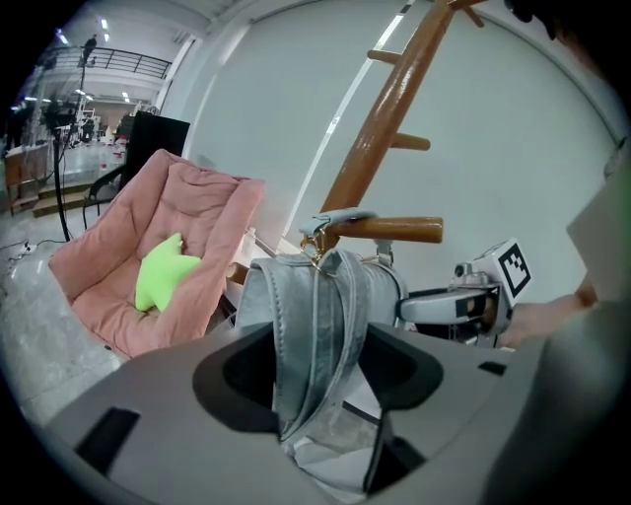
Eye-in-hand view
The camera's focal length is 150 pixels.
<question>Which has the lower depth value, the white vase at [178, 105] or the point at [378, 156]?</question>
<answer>not in this picture</answer>
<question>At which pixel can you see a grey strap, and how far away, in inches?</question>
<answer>[320, 326], 3 in</answer>
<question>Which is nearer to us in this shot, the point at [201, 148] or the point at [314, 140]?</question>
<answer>the point at [314, 140]</answer>
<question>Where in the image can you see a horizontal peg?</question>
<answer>[389, 230]</answer>
